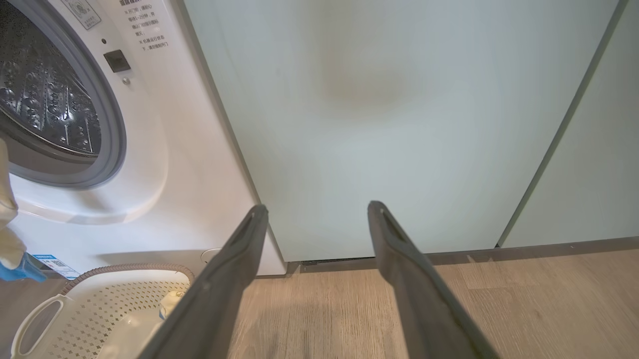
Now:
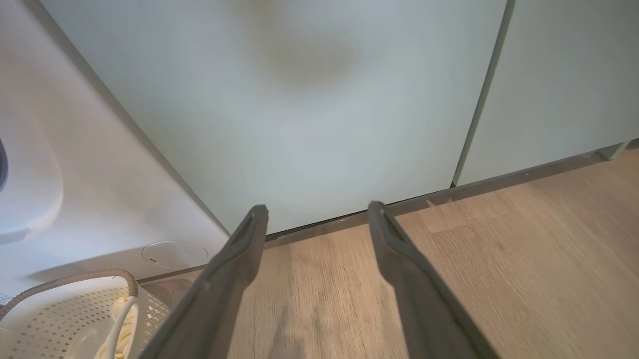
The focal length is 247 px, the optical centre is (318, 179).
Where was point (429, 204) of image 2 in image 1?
[469, 260]
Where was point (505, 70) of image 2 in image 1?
[563, 151]
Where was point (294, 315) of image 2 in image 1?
[325, 342]
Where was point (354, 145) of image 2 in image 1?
[412, 194]
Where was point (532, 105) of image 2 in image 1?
[586, 185]
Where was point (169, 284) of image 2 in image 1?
hidden
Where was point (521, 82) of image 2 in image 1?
[577, 163]
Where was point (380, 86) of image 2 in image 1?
[448, 150]
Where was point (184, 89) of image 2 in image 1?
[289, 131]
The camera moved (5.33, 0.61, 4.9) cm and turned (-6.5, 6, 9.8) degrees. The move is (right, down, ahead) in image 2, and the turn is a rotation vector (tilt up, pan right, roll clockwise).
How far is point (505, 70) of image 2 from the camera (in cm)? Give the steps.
Same point in image 1: (563, 151)
Lens distortion: too large to triangulate
Depth by eye ≈ 29.4 cm
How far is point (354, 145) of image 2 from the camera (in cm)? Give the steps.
Same point in image 1: (412, 194)
Lens distortion: small
With the camera's turn undone = (412, 194) rotated by (6.5, -6, -9.8) degrees = (383, 152)
Parallax in x = 383 - 354 = 29 px
Pixels from centre = 383 - 318 = 65 px
Depth = (focal length × move right - pixels from centre × move ahead) / parallax = (247 × 5.33 - 65 × 4.9) / 29 = (1316.51 - 318.5) / 29 = 998.01 / 29 = 34.4 cm
